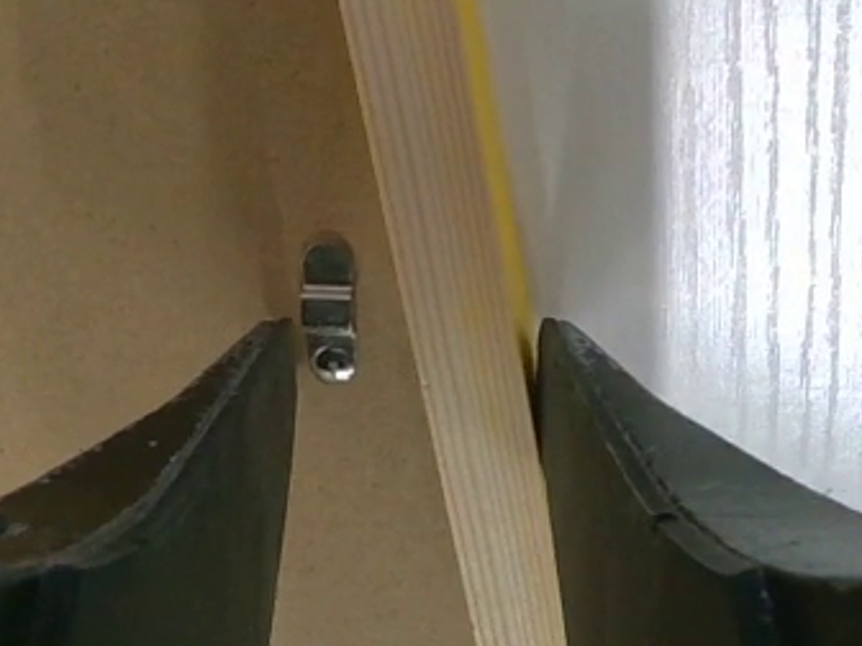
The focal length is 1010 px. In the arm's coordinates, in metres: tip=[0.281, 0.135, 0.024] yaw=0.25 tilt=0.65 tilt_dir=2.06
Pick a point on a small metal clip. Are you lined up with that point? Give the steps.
Small metal clip: pixel (327, 262)
Going straight down, the gripper lands at: (414, 345)
Gap right in the image ≈ -0.014 m
Gap up in the image ≈ 0.012 m
Image right, in the arm's axes = (cos(yaw), sin(yaw)) = (cos(0.25), sin(0.25)) = (0.969, 0.247)
Image up, in the arm's axes = (-sin(yaw), cos(yaw)) = (-0.247, 0.969)
Move = gap right × image right + gap up × image up = -0.014 × (0.969, 0.247) + 0.012 × (-0.247, 0.969) = (-0.017, 0.008) m
Target = tip + move = (0.281, 0.135) + (-0.017, 0.008) = (0.264, 0.143) m
Distance to move = √((-0.017)² + 0.008²) = 0.019 m
Lined up (within 0.02 m)? 0.019 < 0.02, so yes
